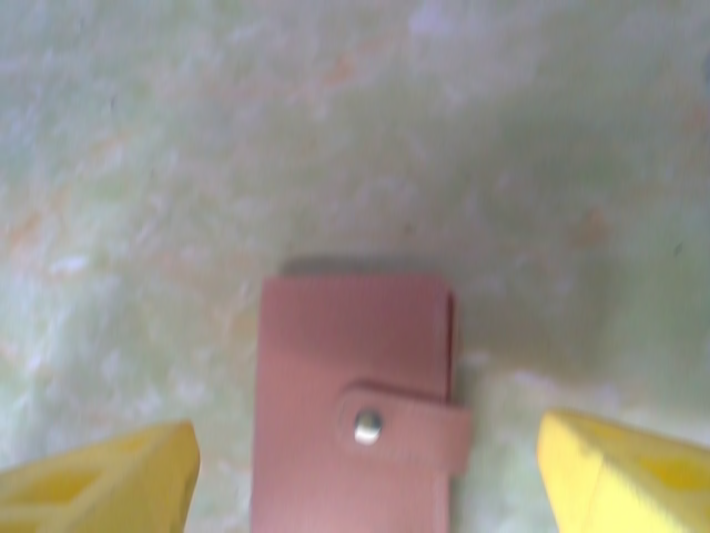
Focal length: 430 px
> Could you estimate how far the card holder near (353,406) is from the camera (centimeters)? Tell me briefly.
About 15.0 centimeters from the camera.
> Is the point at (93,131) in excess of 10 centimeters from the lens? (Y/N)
Y
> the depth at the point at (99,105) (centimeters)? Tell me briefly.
23.8 centimeters.
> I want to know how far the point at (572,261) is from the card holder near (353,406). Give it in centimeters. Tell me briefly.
Just about 9.2 centimeters.
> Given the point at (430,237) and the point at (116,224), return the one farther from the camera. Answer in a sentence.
The point at (116,224) sits farther back.
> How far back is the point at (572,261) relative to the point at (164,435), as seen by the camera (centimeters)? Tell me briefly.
7.0 centimeters, approximately.
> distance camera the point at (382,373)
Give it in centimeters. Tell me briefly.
Depth: 15.1 centimeters.
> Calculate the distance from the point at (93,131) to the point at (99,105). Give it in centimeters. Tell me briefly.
Around 1.5 centimeters, point to point.
